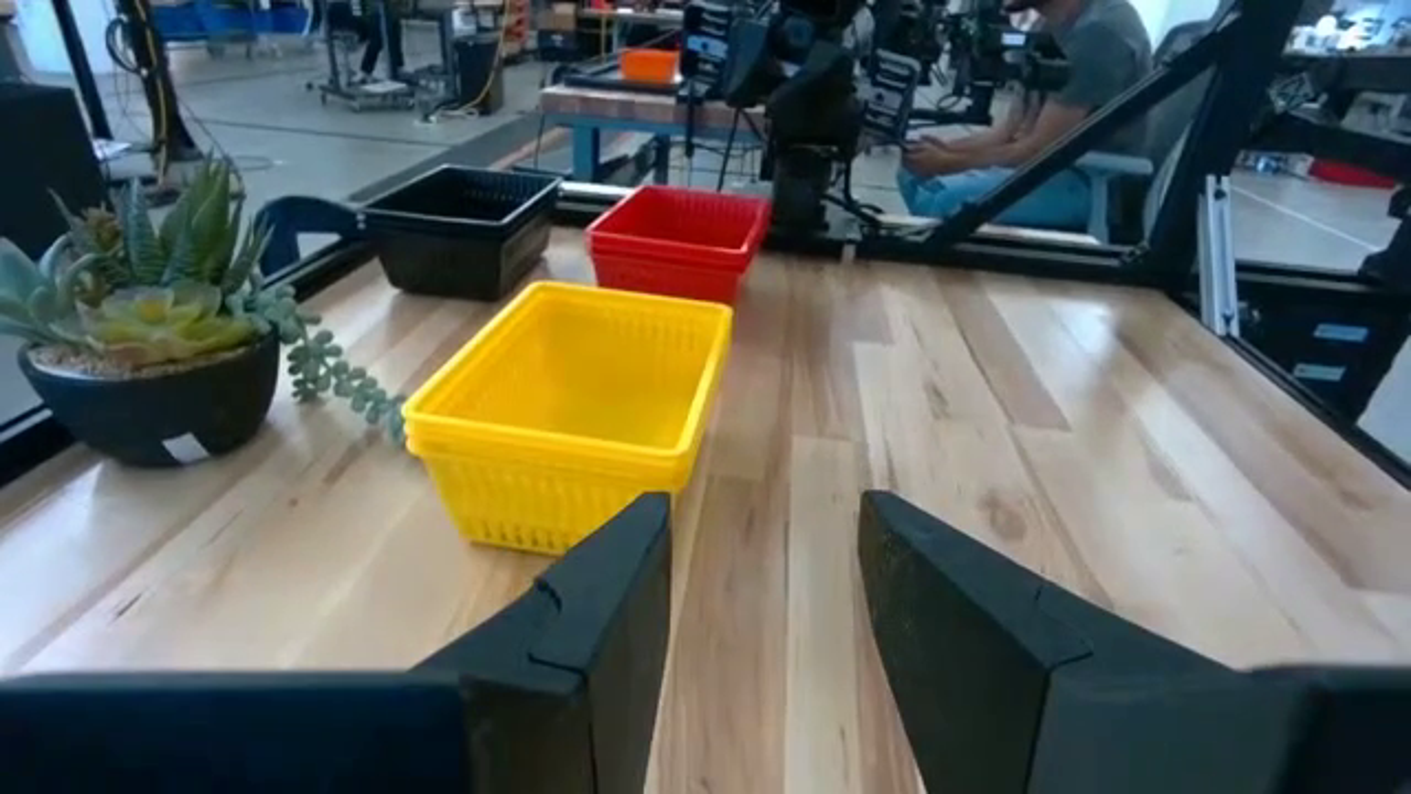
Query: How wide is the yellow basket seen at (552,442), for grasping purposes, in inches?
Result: 4.6 in
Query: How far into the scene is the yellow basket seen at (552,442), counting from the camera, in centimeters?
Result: 26.7 cm
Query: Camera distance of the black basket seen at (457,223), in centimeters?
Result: 51.1 cm
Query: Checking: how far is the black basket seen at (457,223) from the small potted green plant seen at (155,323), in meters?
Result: 0.228 m
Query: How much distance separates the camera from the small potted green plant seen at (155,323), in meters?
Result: 0.314 m
